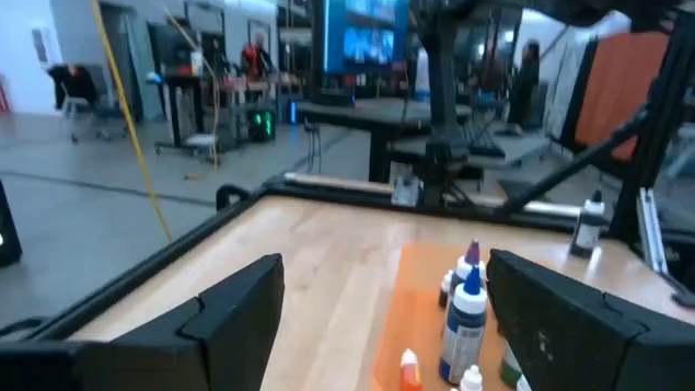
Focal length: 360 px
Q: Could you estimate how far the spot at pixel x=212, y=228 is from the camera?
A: 60.8cm.
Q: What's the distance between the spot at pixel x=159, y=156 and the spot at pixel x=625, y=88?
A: 510.2cm.
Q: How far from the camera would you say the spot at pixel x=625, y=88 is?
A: 372.0cm.
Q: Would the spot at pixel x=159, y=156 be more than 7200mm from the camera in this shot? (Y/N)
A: N.
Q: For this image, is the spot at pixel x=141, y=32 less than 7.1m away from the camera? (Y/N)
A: Y.
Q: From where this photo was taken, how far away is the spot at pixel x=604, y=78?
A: 408.1cm.
